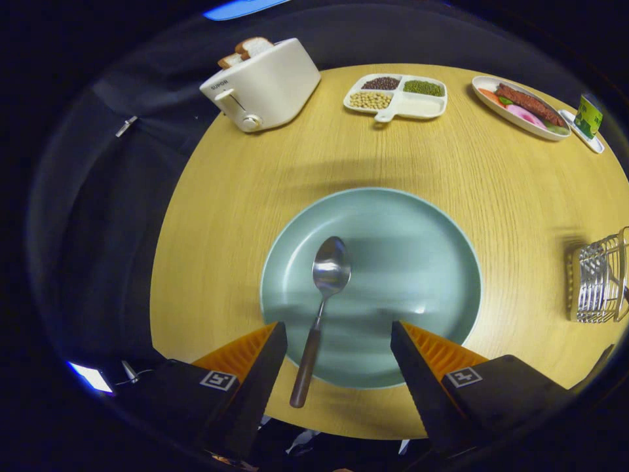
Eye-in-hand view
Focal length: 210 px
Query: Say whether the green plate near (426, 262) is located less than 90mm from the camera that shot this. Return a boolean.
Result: false
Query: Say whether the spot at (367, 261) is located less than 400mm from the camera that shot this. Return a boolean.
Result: true
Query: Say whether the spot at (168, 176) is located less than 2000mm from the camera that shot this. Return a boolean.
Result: true
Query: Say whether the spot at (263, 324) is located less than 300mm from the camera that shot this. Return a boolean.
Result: true
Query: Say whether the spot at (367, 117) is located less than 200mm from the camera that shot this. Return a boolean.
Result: false
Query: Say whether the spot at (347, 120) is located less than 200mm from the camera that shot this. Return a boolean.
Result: false
